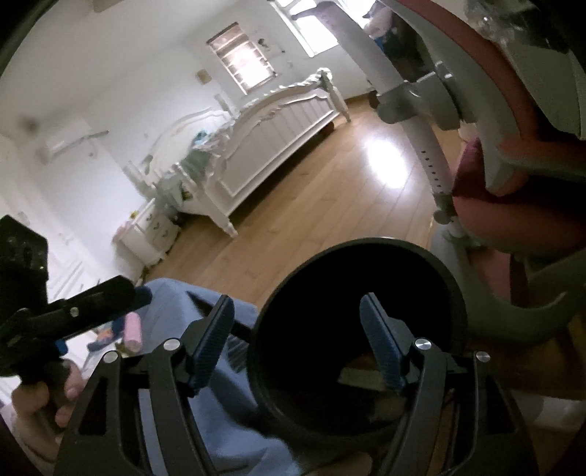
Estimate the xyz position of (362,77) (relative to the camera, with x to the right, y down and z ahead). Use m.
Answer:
(0.959, -2.380, 2.466)

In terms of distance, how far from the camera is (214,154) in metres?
1.425

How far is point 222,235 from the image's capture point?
73.81 inches

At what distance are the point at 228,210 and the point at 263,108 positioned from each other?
924mm

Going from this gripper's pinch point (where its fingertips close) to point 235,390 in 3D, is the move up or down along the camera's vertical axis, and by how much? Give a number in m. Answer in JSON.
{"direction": "down", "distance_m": 0.128}

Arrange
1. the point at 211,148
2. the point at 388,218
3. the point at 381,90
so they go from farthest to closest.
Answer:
the point at 211,148 → the point at 388,218 → the point at 381,90

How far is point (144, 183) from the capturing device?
2735 mm

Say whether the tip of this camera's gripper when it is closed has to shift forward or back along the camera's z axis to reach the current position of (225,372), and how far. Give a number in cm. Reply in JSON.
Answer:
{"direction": "forward", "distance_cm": 9.0}

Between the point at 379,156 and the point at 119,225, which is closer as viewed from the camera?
the point at 379,156

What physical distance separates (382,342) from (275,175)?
223.1 centimetres

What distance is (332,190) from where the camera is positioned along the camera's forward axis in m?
1.442

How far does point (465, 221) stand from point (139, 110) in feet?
13.136

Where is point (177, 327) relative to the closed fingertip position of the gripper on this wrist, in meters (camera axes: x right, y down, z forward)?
(-0.139, 0.060, 0.097)

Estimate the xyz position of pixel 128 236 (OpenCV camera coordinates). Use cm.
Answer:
(-196.1, -9.9, 214.6)

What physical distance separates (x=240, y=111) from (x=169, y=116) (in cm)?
219.8

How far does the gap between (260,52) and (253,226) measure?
3.382m

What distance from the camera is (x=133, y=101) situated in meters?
2.323

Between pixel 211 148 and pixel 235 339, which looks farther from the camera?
pixel 211 148

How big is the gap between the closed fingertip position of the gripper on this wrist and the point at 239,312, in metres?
0.332

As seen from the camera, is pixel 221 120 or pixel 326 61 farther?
pixel 221 120

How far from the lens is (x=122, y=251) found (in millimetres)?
2216

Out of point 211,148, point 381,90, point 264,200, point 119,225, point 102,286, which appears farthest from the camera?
point 119,225

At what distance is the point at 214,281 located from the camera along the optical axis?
143.5 centimetres

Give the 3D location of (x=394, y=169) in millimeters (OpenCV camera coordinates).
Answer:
(611, -465, 1250)

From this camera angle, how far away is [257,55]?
2.862 metres

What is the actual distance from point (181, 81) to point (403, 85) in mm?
3965

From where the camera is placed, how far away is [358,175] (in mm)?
1411
